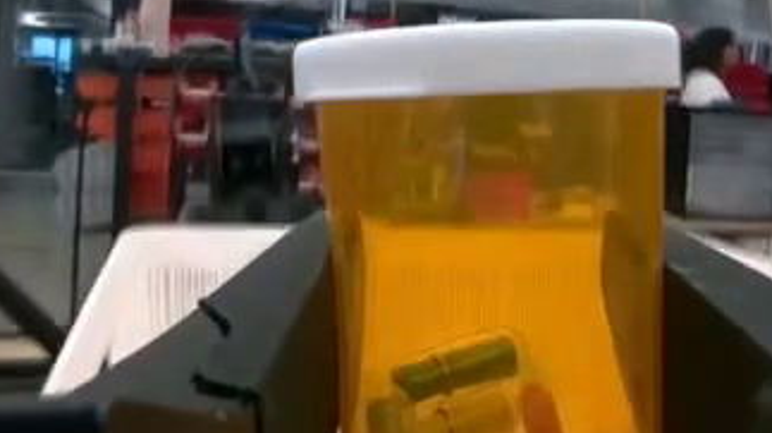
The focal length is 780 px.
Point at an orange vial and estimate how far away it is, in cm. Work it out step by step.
Position in the image: (488, 271)
Edge pixels: (335, 277), (660, 277)
Size in pixels = 660 − 335 = 325 px
Physical size ≈ 3.5 cm
Depth = focal length × physical size ÷ size in pixels = 780 × 3.5 ÷ 325 = 8.4 cm
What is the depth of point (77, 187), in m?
2.381
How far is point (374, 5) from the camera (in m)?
4.419
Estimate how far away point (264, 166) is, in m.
0.614
